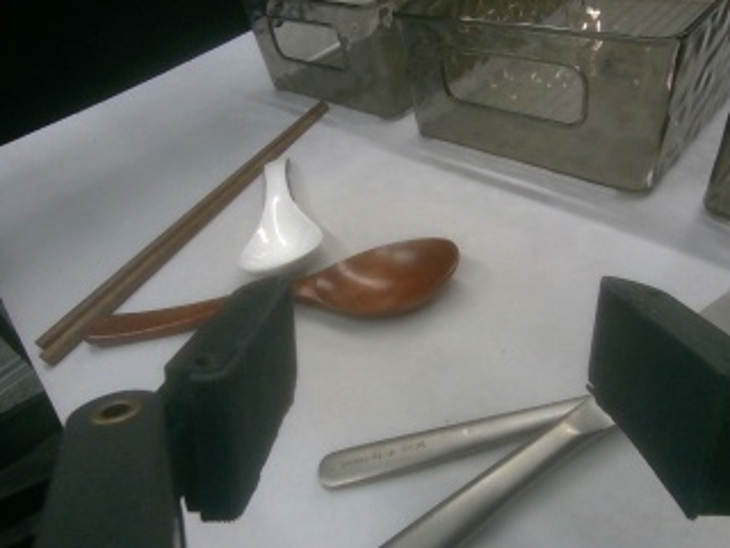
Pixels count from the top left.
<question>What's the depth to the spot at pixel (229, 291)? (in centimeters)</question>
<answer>25.7 cm</answer>
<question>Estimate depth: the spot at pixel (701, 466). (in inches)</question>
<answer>2.6 in</answer>
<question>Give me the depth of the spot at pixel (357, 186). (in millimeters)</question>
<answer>298 mm</answer>
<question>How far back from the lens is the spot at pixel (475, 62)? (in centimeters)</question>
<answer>25.2 cm</answer>
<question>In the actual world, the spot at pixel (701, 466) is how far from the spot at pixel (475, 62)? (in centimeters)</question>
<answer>23.0 cm</answer>
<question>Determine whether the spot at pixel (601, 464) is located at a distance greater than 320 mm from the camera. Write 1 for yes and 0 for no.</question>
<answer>0</answer>
